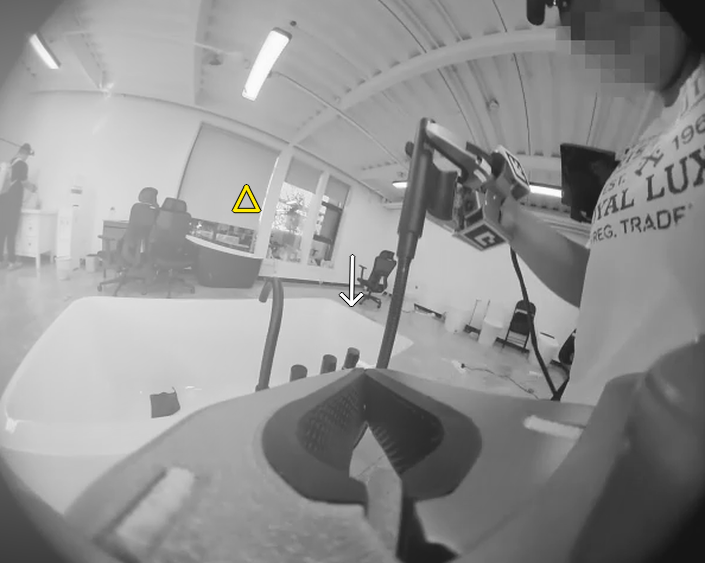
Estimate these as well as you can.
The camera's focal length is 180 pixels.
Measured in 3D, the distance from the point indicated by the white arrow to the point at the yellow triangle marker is 2.88 metres.
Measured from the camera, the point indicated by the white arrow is 3.51 metres away.
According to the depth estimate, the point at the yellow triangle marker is 2.93 metres from the camera.
